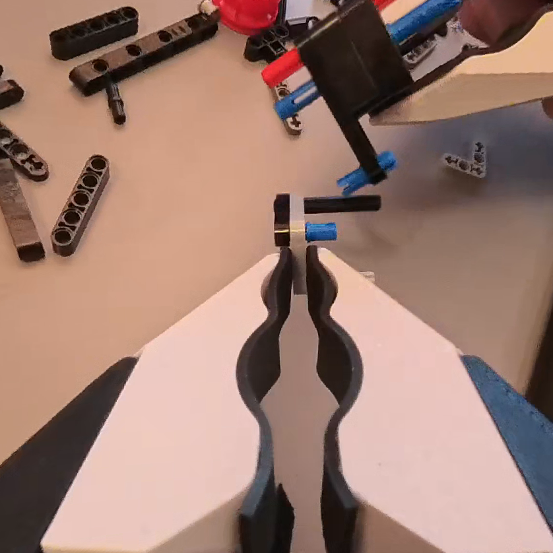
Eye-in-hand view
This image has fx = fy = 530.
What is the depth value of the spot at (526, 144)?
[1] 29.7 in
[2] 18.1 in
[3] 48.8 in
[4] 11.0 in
[4]
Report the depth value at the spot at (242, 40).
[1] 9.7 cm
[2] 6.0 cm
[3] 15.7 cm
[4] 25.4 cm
[4]
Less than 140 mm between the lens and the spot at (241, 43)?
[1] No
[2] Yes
[1]
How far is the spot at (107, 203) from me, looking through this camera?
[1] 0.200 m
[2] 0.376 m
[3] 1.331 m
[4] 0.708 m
[1]
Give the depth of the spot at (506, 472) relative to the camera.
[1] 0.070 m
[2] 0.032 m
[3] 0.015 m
[1]
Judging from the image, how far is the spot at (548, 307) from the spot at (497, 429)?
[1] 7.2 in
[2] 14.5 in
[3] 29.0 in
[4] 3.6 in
[1]
